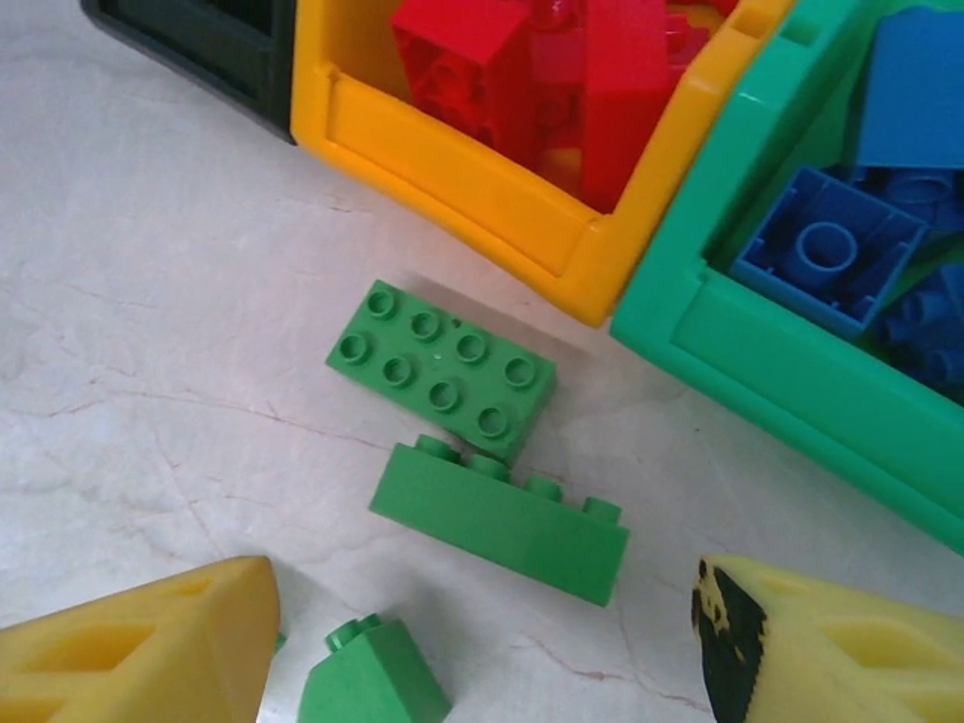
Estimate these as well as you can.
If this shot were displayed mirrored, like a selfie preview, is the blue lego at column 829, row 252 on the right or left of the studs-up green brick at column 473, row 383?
left
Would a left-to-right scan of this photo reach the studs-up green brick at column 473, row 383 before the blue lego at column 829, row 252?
yes
